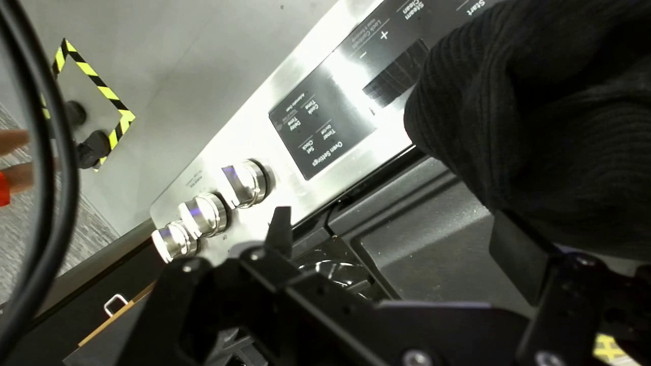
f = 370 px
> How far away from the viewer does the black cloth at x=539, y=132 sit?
7.2 inches.
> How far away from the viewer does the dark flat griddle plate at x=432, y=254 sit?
12.1 inches.
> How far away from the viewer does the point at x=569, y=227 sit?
6.6 inches.
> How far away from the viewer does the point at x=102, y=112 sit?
65.0 inches.
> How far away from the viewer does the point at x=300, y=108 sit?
13.6 inches.
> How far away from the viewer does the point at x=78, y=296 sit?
35.5 inches.
